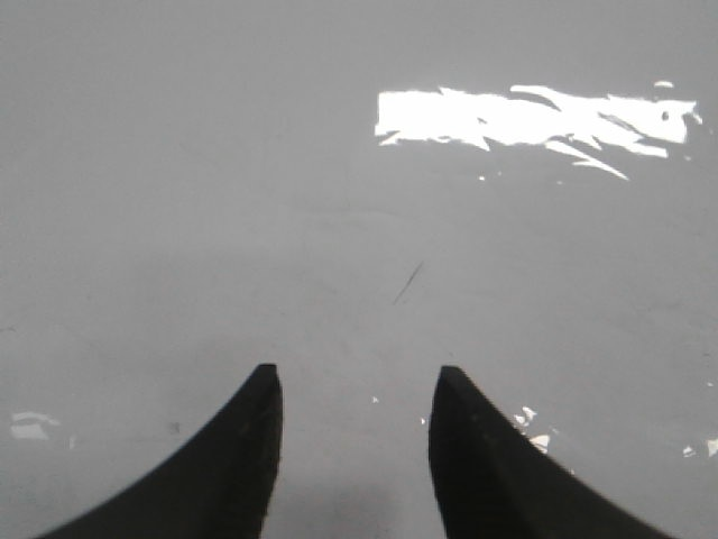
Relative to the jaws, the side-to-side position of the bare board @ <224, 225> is 1.7 inches left.
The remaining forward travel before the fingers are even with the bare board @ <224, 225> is 3.0 inches.
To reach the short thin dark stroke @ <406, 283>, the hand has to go right.
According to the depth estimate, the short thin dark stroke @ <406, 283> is 7.1 inches from the camera.
